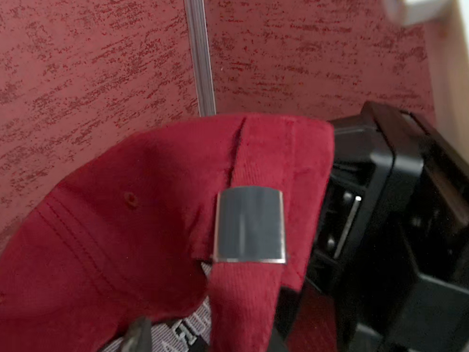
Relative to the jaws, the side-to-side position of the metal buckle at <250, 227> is 0.012 m to the right.
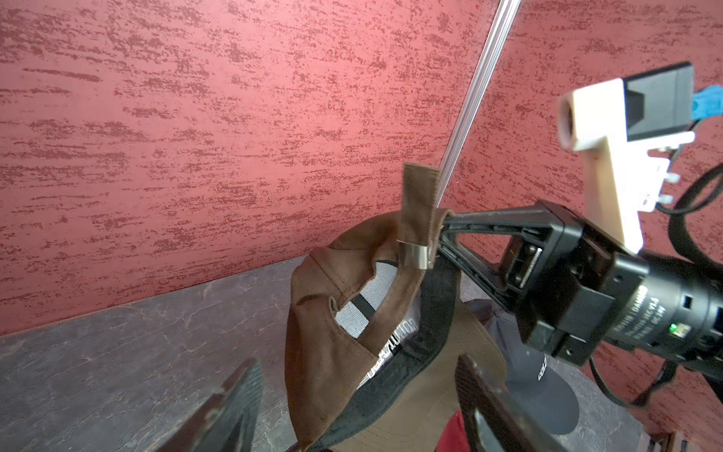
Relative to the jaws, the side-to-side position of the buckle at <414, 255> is 0.034 m to the right.
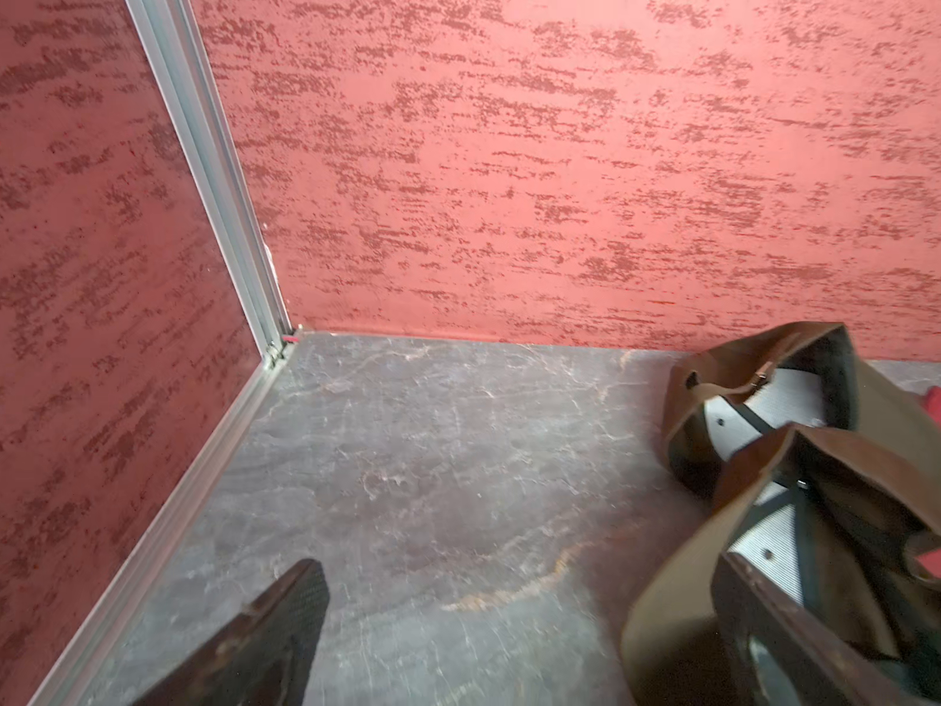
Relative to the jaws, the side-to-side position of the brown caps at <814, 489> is 0.253 m to the right.
